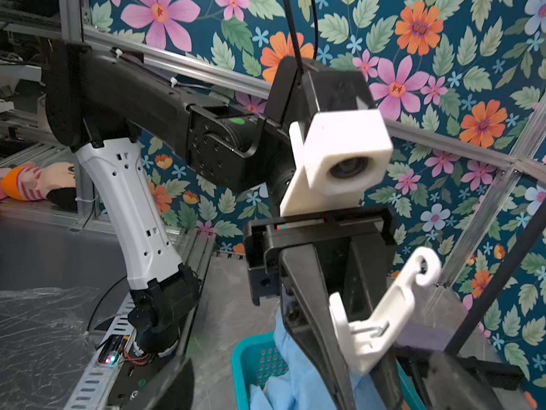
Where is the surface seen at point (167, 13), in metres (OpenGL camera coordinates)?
(-0.196, 0.339, -0.575)

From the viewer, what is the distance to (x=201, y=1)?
56.3 centimetres

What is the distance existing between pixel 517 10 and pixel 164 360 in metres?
0.93

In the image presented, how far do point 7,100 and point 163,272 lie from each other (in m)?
1.11

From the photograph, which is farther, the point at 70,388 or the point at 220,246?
the point at 220,246

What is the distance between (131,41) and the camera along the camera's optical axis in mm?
589

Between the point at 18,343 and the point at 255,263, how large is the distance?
0.52m

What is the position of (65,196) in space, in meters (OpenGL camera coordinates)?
(-0.492, 0.019, -0.751)

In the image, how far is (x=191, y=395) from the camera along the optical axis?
3.78 inches

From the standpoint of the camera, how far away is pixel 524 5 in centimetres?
54.5

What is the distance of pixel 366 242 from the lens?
6.45 inches

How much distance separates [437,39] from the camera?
57.8 cm

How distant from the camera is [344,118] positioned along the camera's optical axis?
0.11m

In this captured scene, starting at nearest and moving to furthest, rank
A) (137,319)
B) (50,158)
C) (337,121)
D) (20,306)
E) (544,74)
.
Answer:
(337,121), (137,319), (20,306), (544,74), (50,158)

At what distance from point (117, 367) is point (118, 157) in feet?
1.02

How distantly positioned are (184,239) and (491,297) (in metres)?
0.69

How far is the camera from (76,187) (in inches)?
27.90

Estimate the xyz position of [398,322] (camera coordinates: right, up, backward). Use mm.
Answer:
(52, -45, -113)

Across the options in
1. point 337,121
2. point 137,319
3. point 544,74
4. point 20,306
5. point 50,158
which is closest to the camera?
point 337,121

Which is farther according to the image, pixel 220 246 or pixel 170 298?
pixel 220 246

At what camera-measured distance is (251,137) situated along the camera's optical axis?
259mm

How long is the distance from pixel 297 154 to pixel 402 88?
0.60 meters

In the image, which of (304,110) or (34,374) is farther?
(34,374)
